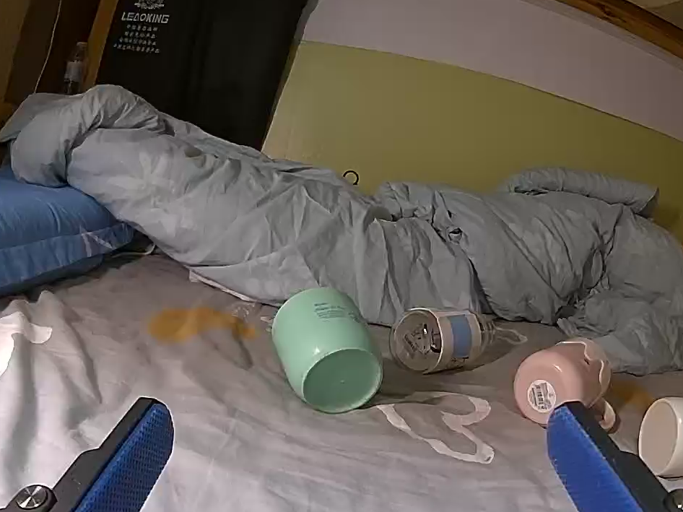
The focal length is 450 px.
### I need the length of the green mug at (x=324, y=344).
116 mm

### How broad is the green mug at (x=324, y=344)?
79 mm

